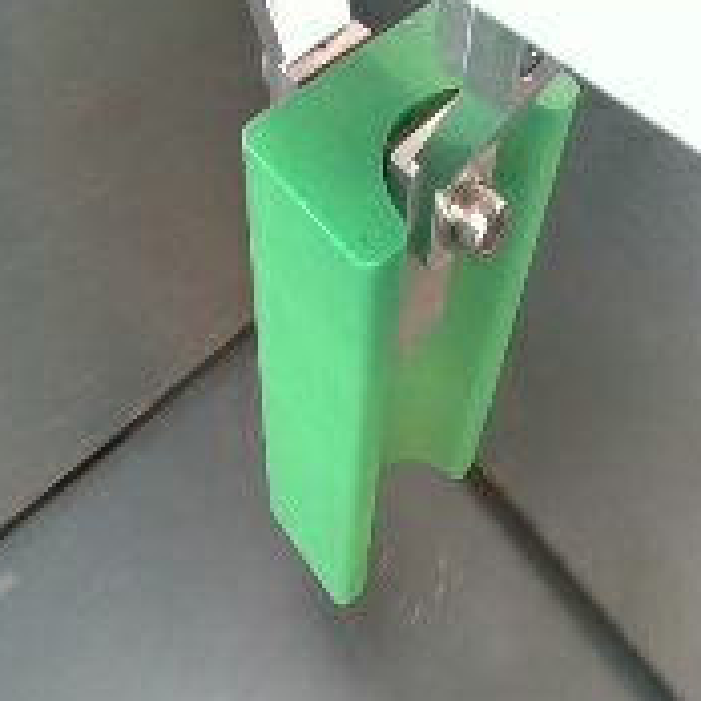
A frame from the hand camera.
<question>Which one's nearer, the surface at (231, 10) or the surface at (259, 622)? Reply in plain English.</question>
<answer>From the camera's viewpoint, the closer of the surface at (231, 10) and the surface at (259, 622) is the surface at (259, 622).</answer>
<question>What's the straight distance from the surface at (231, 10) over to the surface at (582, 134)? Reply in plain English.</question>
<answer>The segment joining the surface at (231, 10) and the surface at (582, 134) has a length of 162 mm.</answer>
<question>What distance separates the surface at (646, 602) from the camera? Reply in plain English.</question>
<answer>Along the camera's viewing axis, the surface at (646, 602) is 238 mm out.</answer>
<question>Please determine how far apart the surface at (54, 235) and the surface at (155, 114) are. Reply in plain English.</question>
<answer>distance from the surface at (54, 235) to the surface at (155, 114) is roughly 60 mm</answer>
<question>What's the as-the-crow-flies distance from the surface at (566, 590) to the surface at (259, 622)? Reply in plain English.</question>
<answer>In the real scene, the surface at (566, 590) and the surface at (259, 622) are separated by 127 mm, point to point.</answer>
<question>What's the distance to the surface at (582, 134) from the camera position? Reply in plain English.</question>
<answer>Along the camera's viewing axis, the surface at (582, 134) is 263 mm out.</answer>
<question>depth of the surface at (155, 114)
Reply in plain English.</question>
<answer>Looking through the camera, the surface at (155, 114) is about 282 mm away.</answer>
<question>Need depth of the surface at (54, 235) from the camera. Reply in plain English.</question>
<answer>The surface at (54, 235) lies at roughly 264 mm from the camera.</answer>
